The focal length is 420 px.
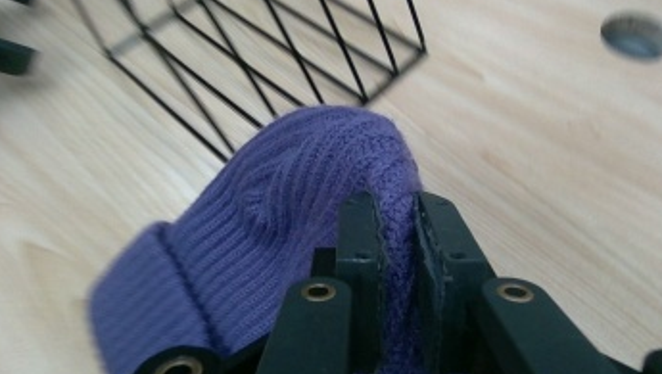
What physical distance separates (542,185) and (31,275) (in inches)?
11.98

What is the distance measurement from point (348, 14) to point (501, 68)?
12.7 cm

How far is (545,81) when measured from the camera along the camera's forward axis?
0.912ft

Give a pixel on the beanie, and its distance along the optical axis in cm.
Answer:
(279, 200), 16.3 cm

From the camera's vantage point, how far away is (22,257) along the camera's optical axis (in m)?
0.258

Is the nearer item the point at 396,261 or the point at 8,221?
the point at 396,261

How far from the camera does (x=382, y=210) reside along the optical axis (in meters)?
0.108

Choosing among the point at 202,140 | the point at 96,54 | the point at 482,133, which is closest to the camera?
the point at 482,133

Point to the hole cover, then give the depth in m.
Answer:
[638, 35], 0.291 m

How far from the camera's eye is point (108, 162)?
0.289 meters

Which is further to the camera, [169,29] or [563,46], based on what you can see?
[169,29]

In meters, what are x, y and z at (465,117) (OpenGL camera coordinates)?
(0.089, 0.045, -0.271)

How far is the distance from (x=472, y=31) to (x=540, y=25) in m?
0.050

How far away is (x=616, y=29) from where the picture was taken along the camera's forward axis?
0.296 m

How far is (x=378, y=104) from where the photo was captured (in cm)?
28.5

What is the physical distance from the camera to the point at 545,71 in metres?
0.282

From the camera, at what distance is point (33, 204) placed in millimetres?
278

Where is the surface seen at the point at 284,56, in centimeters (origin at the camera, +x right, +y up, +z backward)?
(-3.4, 9.8, -31.8)

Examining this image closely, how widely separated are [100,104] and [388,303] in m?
0.303

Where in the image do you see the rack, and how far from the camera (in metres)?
(269,35), 0.330 metres
